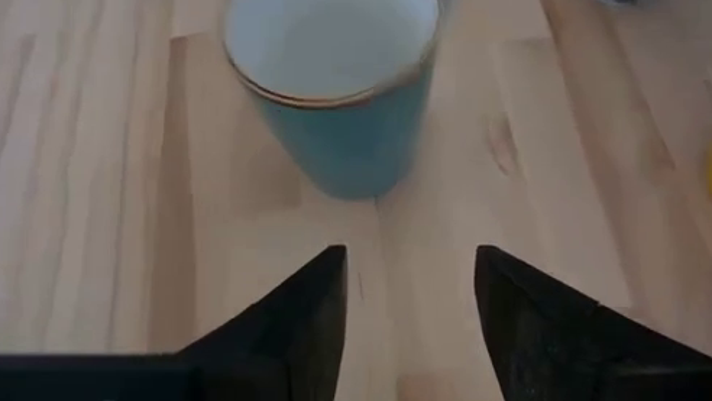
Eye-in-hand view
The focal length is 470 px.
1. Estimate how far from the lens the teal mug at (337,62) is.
Its depth is about 7.3 inches.
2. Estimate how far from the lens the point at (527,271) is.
Its depth is about 3.5 inches.
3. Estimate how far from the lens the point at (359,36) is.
Its depth is about 7.5 inches.
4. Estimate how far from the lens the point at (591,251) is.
Its depth is about 10.4 inches.
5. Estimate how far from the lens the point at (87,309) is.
Its depth is about 11.1 inches.
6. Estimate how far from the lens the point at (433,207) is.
Its depth is about 11.2 inches.
